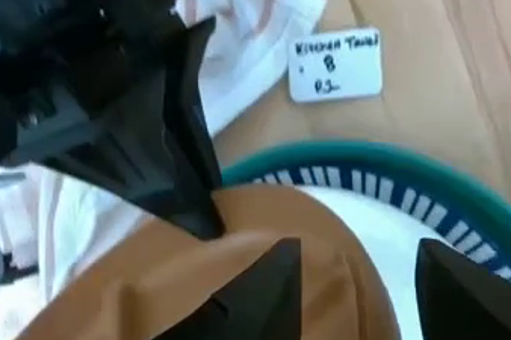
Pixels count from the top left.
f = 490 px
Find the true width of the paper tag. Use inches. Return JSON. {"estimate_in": 1.9}
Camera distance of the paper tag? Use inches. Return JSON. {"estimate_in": 10.2}
